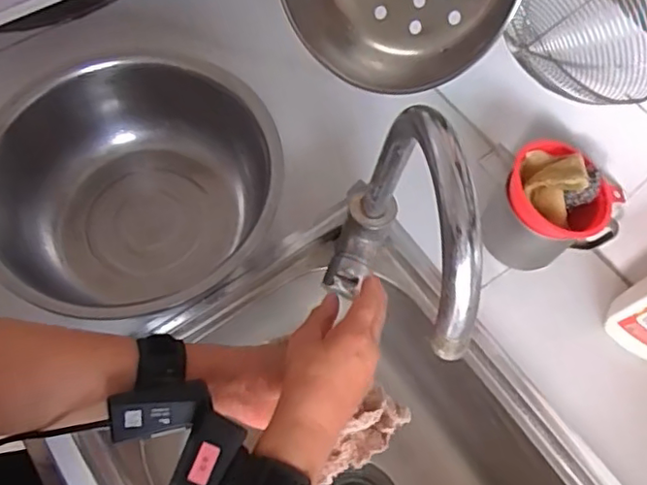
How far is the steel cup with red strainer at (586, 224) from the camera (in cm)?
60.1
